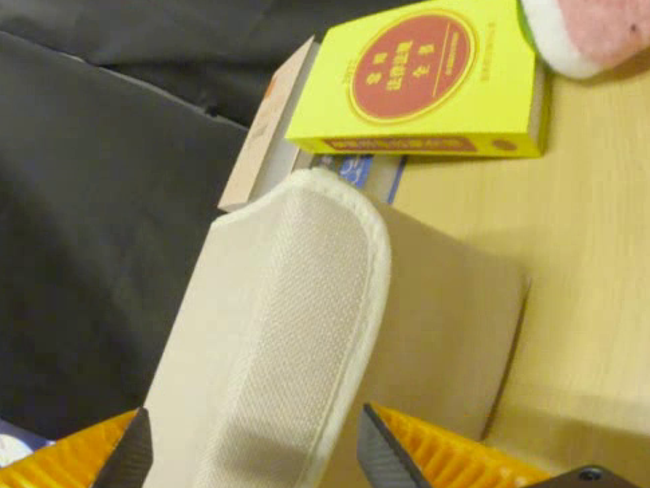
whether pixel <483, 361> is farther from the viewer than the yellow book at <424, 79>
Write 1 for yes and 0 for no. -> 0
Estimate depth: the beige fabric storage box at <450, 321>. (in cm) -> 20 cm.
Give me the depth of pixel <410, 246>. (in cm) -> 19 cm.
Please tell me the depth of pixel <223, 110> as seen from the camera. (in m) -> 0.92 m.
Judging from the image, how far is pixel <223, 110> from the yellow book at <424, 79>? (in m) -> 0.70 m.
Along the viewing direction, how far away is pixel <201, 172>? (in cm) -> 95 cm.
